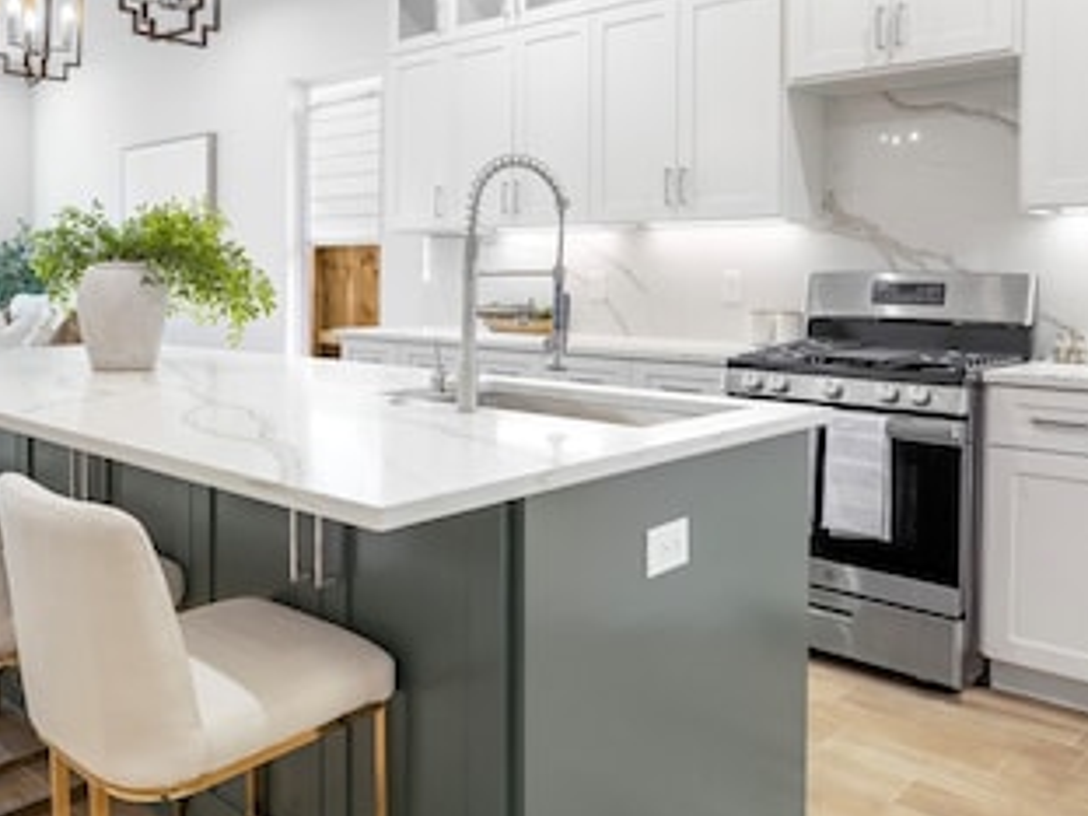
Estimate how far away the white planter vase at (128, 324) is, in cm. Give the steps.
Opposite edges: (121, 261), (121, 373)
Actual span ≈ 29.8 cm
Span in pixels = 373 − 261 = 112 px
Focal length ≈ 1070 px
Depth = focal length × actual span ÷ span in pixels = 1070 × 29.8 ÷ 112 = 284.7 cm
